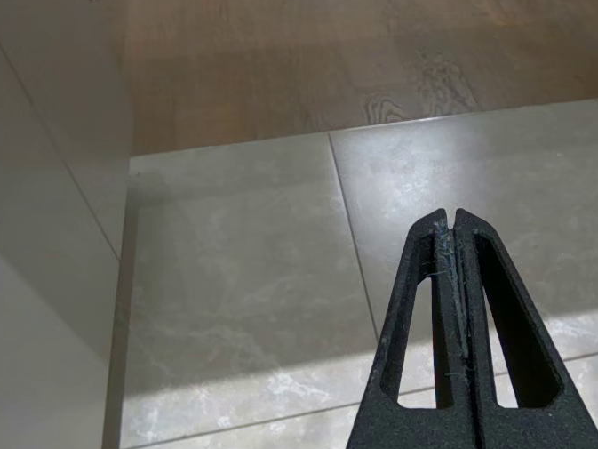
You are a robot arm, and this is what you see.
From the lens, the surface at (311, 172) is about 116 centimeters away.
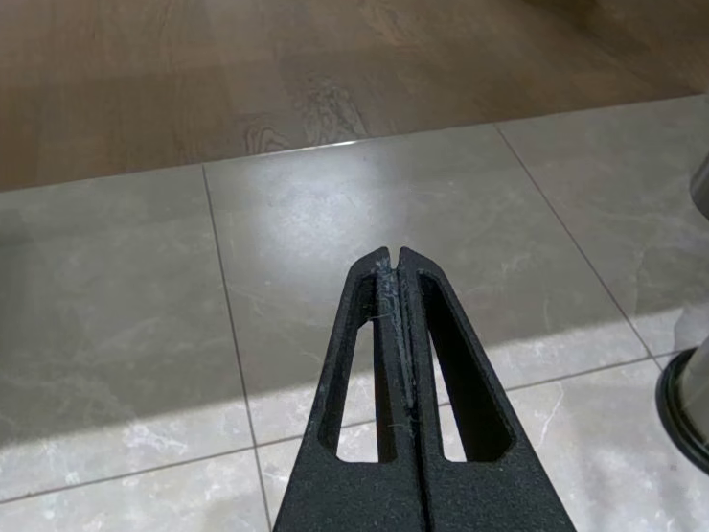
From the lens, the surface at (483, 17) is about 171 centimeters away.
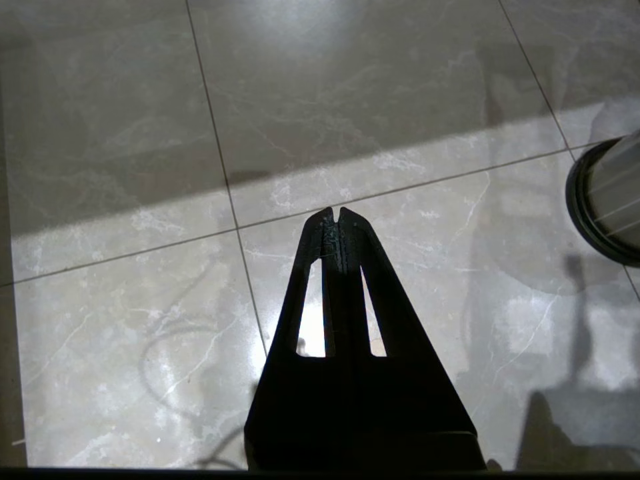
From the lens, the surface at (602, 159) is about 73 centimeters away.
